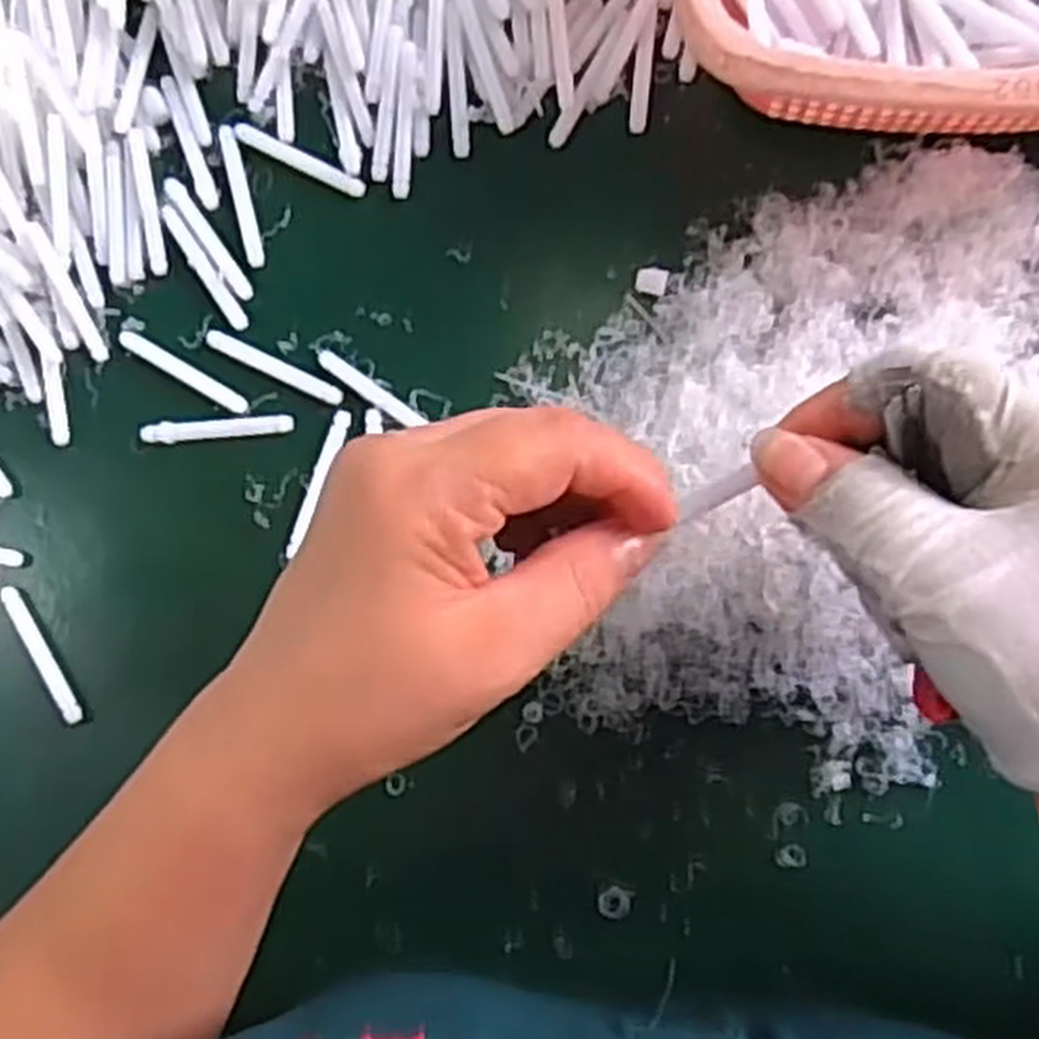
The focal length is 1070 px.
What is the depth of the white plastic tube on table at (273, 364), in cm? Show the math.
Opposite edges: (206, 335), (342, 401)
Physical span: about 5.9 cm
Span in the image = sqrt((342 - 206)^2 + (401 - 335)^2) = 151 px
Distance = focal length * physical span / span in the image = 1070 * 5.9 / 151 = 41.8 cm
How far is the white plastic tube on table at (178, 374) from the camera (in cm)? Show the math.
Opposite edges: (118, 334), (249, 411)
Physical span: about 5.9 cm
Span in the image = sqrt((249 - 118)^2 + (411 - 334)^2) = 152 px
Distance = focal length * physical span / span in the image = 1070 * 5.9 / 152 = 41.5 cm
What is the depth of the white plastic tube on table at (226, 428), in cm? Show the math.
Opposite edges: (139, 434), (293, 425)
Physical span: about 6.0 cm
Span in the image = sqrt((293 - 139)^2 + (434 - 425)^2) = 154 px
Distance = focal length * physical span / span in the image = 1070 * 6.0 / 154 = 41.7 cm
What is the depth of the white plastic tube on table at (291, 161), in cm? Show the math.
Opposite edges: (233, 127), (365, 194)
Physical span: about 5.8 cm
Span in the image = sqrt((365 - 233)^2 + (194 - 127)^2) = 148 px
Distance = focal length * physical span / span in the image = 1070 * 5.8 / 148 = 41.9 cm
